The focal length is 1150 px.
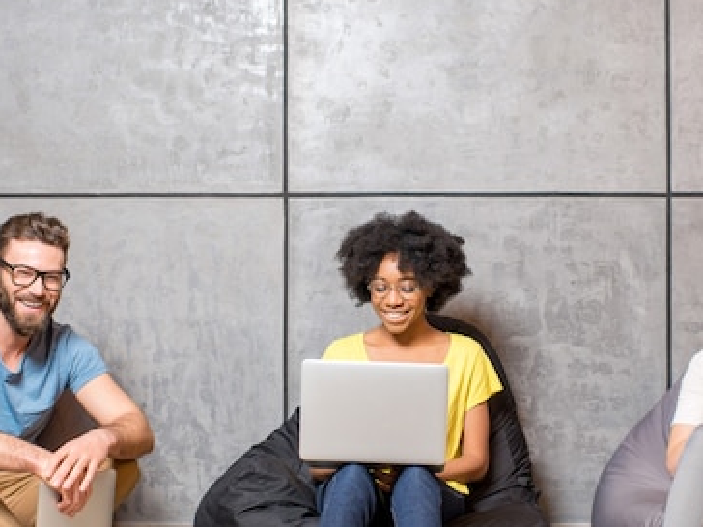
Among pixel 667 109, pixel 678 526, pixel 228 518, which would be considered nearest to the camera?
pixel 678 526

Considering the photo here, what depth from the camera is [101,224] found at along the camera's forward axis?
4.11 m

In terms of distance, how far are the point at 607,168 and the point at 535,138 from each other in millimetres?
271

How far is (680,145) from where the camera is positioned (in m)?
3.94

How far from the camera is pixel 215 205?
13.4 ft

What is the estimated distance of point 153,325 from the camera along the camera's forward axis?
13.5 feet

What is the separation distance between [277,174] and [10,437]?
155 cm

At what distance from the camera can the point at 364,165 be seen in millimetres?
4030

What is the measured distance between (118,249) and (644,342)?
188 centimetres

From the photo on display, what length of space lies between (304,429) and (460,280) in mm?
1077

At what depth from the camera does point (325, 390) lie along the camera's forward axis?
109 inches

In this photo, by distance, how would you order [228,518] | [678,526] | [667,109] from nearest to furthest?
[678,526], [228,518], [667,109]

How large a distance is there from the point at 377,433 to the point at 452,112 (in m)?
1.58

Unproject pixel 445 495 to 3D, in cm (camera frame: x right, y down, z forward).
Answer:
(25, 61, 301)

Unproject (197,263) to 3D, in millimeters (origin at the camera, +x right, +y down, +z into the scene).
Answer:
(-543, 0, 4086)

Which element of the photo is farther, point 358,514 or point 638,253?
point 638,253

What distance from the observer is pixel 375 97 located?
403 cm

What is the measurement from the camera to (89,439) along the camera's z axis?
2.89m

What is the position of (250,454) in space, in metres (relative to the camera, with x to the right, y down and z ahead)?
(-0.31, 0.59, 3.55)

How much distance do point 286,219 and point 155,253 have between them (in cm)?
48

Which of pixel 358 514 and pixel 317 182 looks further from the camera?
pixel 317 182

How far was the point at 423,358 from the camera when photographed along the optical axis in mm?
3198
